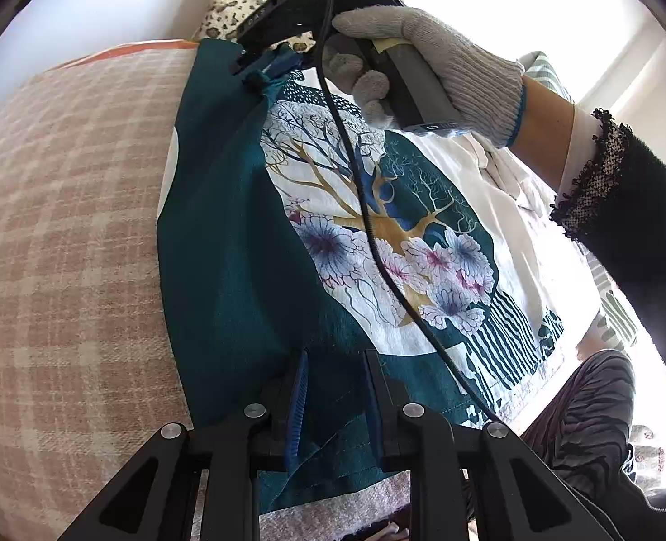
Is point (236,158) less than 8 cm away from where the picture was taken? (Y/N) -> N
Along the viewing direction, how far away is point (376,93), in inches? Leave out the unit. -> 6.0
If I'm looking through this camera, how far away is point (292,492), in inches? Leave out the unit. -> 3.4
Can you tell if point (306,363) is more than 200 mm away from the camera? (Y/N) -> N
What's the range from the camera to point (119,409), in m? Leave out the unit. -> 0.077
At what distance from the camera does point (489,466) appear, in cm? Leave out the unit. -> 4.9
